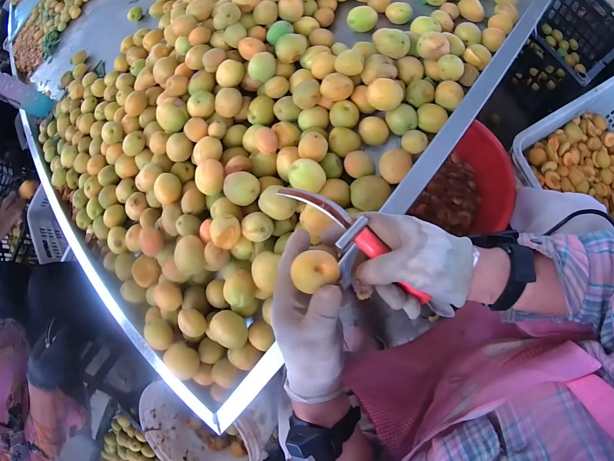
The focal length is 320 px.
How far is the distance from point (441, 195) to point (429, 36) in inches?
15.16

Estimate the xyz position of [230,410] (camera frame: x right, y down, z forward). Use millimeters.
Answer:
(-109, 244, 374)

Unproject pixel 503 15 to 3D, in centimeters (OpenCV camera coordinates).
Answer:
(32.0, -36.5, 36.3)

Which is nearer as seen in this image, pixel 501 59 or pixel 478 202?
pixel 501 59

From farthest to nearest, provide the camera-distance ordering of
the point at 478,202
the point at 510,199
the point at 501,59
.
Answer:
the point at 478,202 → the point at 510,199 → the point at 501,59

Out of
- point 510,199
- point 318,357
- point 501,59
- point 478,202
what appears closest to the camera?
point 318,357

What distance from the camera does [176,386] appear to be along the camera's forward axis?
398 mm

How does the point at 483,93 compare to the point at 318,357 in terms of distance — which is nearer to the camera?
the point at 318,357

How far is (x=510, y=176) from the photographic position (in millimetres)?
505

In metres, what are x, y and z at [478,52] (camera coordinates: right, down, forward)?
(0.244, -0.261, 0.356)

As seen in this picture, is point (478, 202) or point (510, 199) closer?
point (510, 199)

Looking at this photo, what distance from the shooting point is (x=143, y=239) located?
43.3 cm

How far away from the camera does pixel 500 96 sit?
749mm

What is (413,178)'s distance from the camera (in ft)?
1.158

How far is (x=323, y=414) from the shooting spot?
272 millimetres

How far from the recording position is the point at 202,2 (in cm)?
42.0

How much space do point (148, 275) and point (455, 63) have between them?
0.542m

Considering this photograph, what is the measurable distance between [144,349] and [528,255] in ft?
1.649

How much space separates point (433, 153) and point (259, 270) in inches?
9.87

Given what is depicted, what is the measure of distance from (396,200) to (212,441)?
2.422 ft

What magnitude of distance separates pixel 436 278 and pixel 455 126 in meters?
0.223

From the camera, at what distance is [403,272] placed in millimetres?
238

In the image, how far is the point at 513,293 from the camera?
23.1cm
